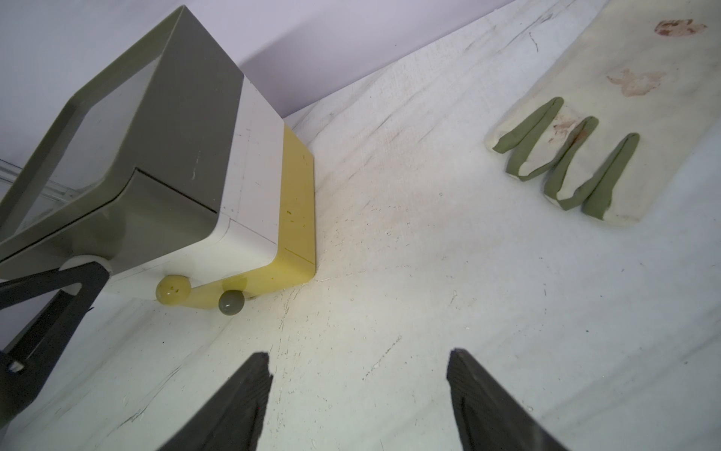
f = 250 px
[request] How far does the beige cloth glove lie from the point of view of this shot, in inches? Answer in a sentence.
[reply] I'd say 9.4 inches.
